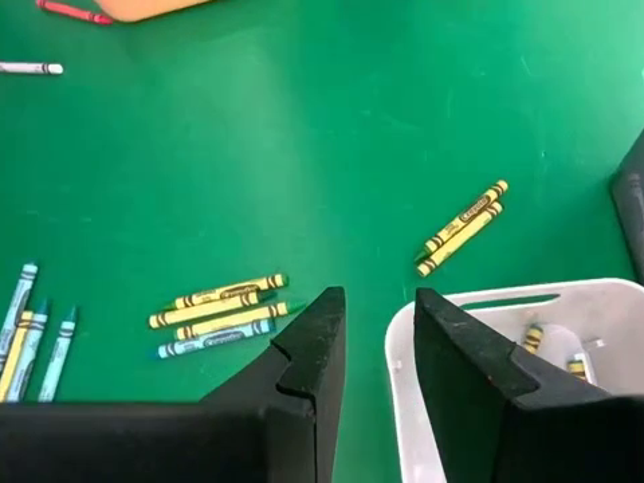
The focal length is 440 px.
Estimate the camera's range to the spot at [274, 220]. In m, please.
0.332 meters.
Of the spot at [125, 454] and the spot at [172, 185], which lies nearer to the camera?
The spot at [125, 454].
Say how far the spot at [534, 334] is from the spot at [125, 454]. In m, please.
0.277 meters.
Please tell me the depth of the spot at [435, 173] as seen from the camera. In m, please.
0.328 meters.
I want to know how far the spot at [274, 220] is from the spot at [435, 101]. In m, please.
0.164 meters.
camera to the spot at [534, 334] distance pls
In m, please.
0.265 meters.
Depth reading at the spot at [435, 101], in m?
0.352 meters.
